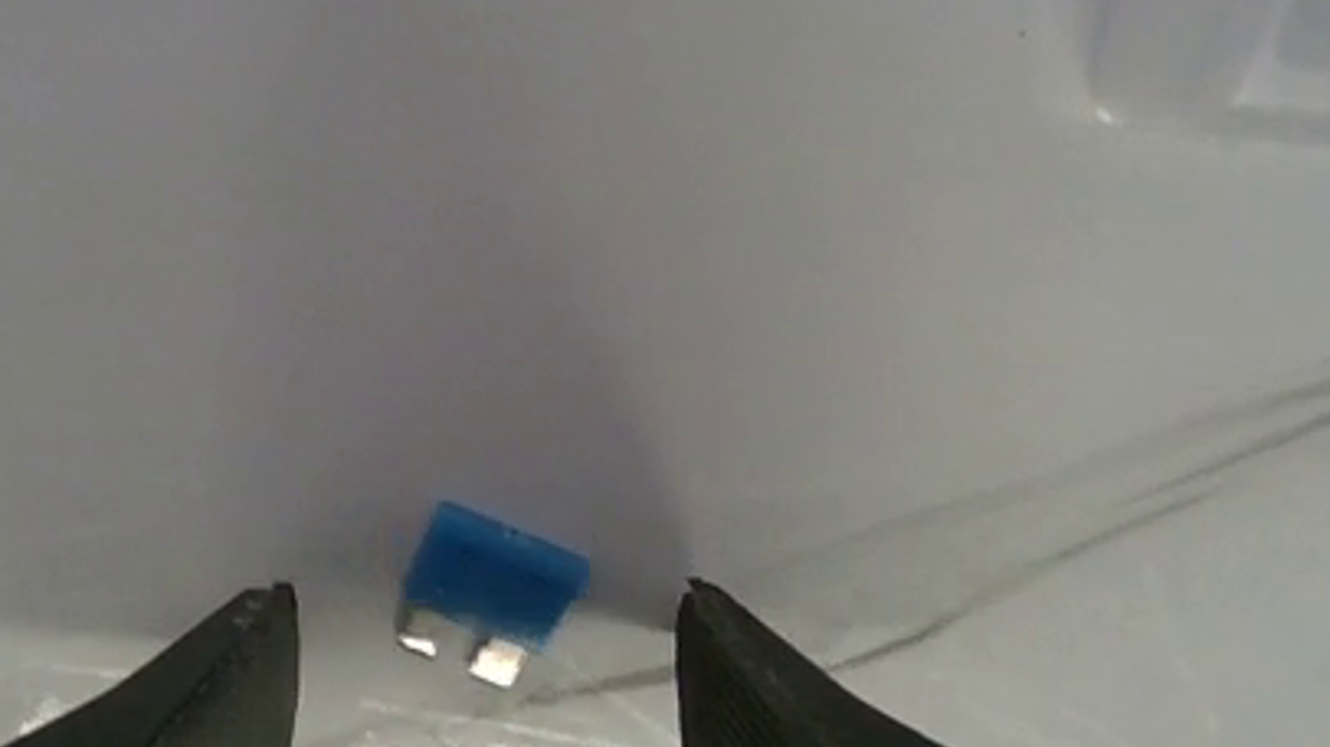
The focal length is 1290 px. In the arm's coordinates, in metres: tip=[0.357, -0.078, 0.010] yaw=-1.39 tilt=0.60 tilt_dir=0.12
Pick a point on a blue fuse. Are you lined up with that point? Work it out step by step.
Blue fuse: at (489, 581)
Going straight down, the gripper lands at: (432, 593)
Offset right in the picture ≈ 0.007 m
Offset up in the picture ≈ 0.002 m
Picture right, in the arm's axes = (cos(yaw), sin(yaw)) = (cos(-1.39), sin(-1.39)) = (0.180, -0.984)
Picture up, in the arm's axes = (-sin(yaw), cos(yaw)) = (0.984, 0.180)
Move = offset right × picture right + offset up × picture up = 0.007 × (0.180, -0.984) + 0.002 × (0.984, 0.180) = (0.003, -0.007) m
New position = tip + move = (0.357, -0.078) + (0.003, -0.007) = (0.360, -0.085) m
Length of the move = √(0.003² + (-0.007)²) = 0.008 m
Lined up (within 0.02 m)? 0.008 < 0.02, so yes
